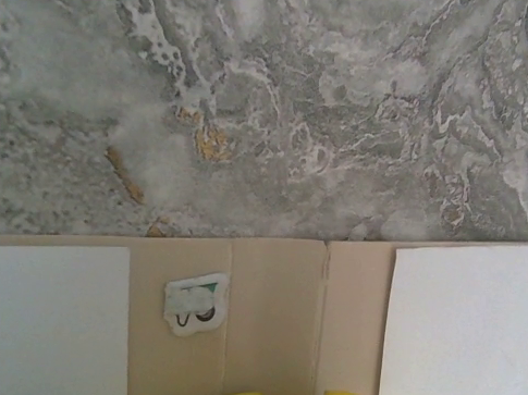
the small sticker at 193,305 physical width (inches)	0.5
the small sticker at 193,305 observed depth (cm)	8.3
